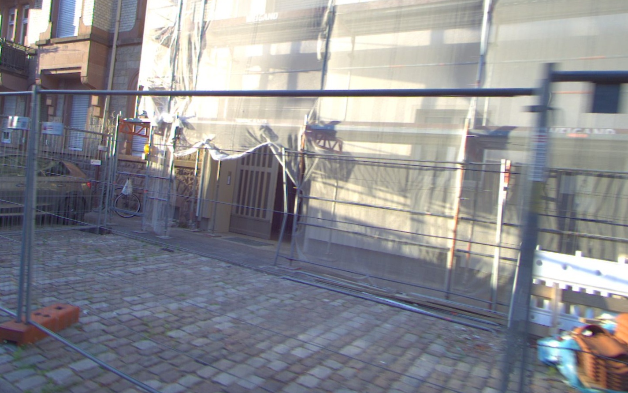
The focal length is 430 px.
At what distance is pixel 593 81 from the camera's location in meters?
1.51

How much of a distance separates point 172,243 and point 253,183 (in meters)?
3.07

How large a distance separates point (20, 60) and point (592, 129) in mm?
17199

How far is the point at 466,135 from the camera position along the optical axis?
20.4 feet

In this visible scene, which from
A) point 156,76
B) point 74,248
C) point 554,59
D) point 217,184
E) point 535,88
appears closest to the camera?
point 554,59

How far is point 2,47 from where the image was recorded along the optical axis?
14.3 metres

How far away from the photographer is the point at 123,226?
978 cm

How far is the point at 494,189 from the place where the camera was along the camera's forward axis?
7674 millimetres

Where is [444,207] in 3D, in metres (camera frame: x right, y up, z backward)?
(2.33, -0.19, -8.05)

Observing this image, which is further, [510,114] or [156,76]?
[156,76]

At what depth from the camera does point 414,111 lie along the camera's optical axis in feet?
27.4

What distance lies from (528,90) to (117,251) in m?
6.96

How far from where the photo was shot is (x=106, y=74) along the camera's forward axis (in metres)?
13.0

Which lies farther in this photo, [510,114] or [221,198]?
[221,198]

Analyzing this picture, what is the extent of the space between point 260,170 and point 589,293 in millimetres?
7423

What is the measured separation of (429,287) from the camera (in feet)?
23.2

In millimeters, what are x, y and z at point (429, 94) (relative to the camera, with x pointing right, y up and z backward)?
(494, 422, -1911)

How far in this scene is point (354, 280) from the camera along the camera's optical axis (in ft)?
23.5

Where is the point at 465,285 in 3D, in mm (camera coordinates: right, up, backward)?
(2558, -1452, -7595)

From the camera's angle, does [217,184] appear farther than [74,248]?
Yes

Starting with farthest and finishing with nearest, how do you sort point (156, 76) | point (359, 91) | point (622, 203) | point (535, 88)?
point (156, 76)
point (622, 203)
point (359, 91)
point (535, 88)

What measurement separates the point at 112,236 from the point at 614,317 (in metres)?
7.97

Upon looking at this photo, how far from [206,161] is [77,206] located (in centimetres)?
328
